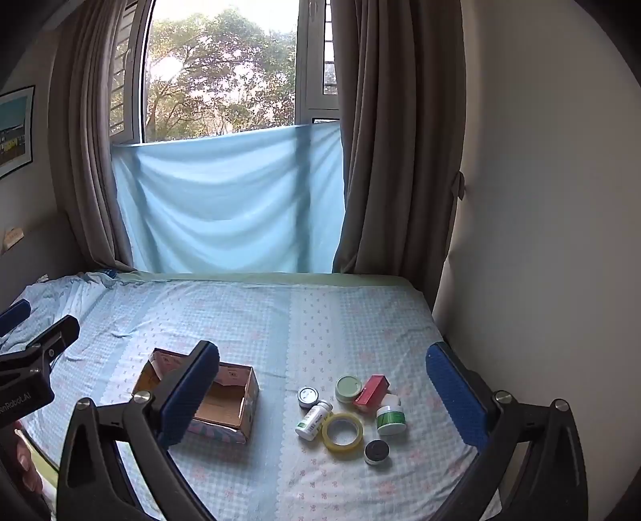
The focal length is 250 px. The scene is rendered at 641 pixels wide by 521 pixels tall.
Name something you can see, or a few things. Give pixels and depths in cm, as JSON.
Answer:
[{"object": "yellow tape roll", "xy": [343, 433], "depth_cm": 50.5}, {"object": "green label", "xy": [391, 419], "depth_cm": 47.5}, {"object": "green-lidded jar", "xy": [347, 388], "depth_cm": 57.9}, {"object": "small tin", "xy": [307, 397], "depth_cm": 56.2}, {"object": "hanging blue cloth", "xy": [228, 204], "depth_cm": 111.0}, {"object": "bed", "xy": [281, 321], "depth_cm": 83.0}]

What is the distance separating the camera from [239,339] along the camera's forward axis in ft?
2.465

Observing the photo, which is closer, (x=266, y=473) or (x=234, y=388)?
(x=266, y=473)

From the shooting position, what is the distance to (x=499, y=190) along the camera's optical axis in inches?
23.74

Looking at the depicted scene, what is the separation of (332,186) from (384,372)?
0.817 meters

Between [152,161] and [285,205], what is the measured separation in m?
0.773

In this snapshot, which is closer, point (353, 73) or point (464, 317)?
point (353, 73)

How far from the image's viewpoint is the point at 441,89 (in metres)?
0.644

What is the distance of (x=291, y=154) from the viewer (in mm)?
997

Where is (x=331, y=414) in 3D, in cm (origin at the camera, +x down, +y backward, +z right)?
(34.9, -54.3, 2.6)

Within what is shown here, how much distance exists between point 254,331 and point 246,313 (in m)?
0.097

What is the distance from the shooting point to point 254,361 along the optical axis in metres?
0.684

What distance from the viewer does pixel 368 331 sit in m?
0.789

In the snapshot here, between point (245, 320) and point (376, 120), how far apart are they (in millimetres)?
835

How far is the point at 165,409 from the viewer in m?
0.063

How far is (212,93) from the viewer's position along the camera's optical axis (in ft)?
2.769

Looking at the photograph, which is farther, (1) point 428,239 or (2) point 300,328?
(1) point 428,239

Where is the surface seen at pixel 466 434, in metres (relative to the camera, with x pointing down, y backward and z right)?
(0.062, -0.068, 0.057)
